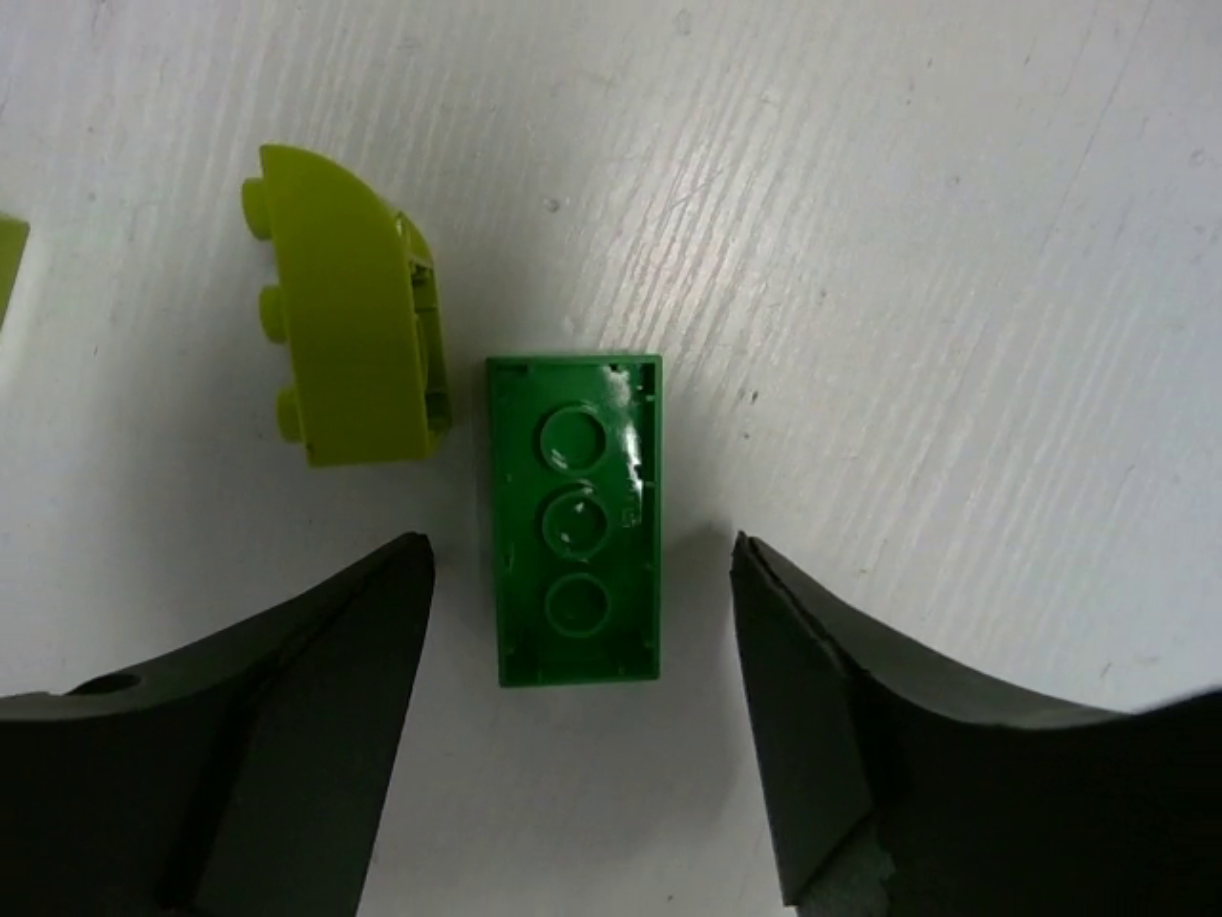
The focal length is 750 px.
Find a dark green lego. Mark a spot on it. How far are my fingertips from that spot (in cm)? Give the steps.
Where the fingertips would meet: pixel (579, 553), depth ≈ 14.9 cm
Dark green lego: pixel (575, 421), depth ≈ 13.9 cm
Forward = object depth - fingertip depth = 13.9 - 14.9 = -1.0 cm
Right of the fingertips ≈ 0.0 cm
Down from the fingertips ≈ -2.6 cm
Total distance = √(forward² + right² + down²) = √((-1.0)² + 0.0² + (-2.6)²) = 2.8 cm
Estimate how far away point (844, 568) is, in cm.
16.1
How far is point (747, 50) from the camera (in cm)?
13.8
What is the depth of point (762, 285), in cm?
14.7
